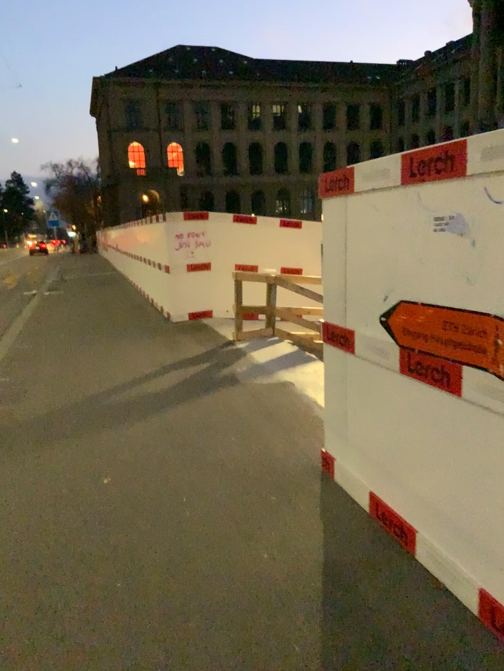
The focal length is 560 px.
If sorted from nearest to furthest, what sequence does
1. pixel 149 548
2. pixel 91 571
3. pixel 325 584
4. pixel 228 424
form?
1. pixel 325 584
2. pixel 91 571
3. pixel 149 548
4. pixel 228 424

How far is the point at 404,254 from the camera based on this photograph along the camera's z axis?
2.86 meters

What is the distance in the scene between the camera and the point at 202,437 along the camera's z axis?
4.74 metres

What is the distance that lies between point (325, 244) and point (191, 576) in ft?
6.94

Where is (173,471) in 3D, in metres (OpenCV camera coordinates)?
(-0.58, 1.07, 4.16)

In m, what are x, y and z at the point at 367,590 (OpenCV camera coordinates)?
(0.56, 1.27, 2.70)

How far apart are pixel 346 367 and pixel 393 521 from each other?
0.98 metres

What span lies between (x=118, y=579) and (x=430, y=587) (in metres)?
1.57

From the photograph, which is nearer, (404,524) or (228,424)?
(404,524)

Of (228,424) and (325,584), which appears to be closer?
(325,584)

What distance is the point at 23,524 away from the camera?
11.6 feet

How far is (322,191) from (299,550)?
7.01 ft

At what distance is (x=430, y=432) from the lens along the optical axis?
109 inches

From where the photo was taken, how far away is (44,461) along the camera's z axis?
452 cm

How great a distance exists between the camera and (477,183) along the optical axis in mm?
2307

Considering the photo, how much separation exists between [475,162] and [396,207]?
611 millimetres

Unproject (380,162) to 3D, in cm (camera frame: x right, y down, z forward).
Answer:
(68, -87, 295)

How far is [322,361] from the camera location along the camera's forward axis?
3.88m

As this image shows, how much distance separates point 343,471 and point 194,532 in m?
1.05

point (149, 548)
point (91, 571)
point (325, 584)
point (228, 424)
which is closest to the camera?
point (325, 584)

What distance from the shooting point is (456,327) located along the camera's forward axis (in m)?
2.47

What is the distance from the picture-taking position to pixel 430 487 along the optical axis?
2.81 meters
